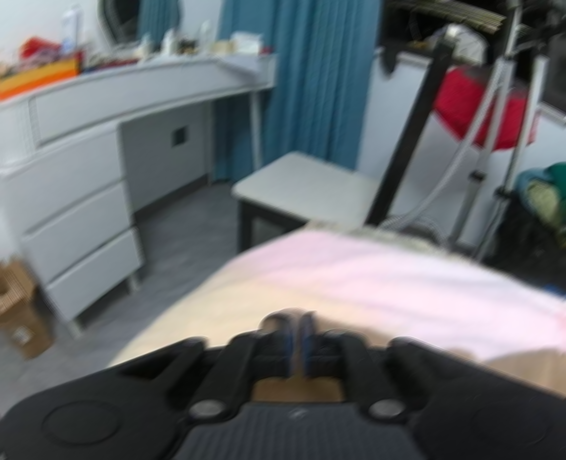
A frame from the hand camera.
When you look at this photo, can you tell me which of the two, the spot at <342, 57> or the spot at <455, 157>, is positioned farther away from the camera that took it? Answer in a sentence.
My answer is the spot at <342, 57>.
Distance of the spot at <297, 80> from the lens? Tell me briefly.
Estimated at 51.7 inches.
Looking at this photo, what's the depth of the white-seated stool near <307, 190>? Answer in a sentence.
It's 35.2 inches away.
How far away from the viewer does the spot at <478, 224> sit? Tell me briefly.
Around 46.1 inches.
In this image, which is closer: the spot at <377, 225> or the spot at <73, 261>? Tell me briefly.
The spot at <377, 225>, by the look of it.
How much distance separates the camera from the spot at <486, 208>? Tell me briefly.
44.2 inches.
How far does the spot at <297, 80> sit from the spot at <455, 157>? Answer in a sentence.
My estimate is 35.4 inches.
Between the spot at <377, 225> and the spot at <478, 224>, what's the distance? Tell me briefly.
Straight line: 33.2 inches.
